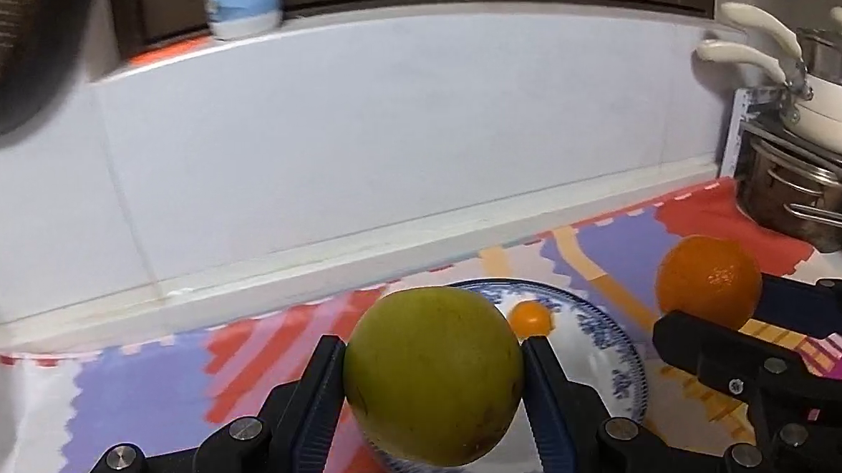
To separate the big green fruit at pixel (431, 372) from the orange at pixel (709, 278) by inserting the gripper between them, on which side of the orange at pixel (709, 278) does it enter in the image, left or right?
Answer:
Left
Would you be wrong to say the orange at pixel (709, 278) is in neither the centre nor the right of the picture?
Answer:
Yes
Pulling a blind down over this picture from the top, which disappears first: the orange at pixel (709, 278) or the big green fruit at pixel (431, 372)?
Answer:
The orange
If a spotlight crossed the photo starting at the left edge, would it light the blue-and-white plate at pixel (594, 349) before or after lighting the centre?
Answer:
After
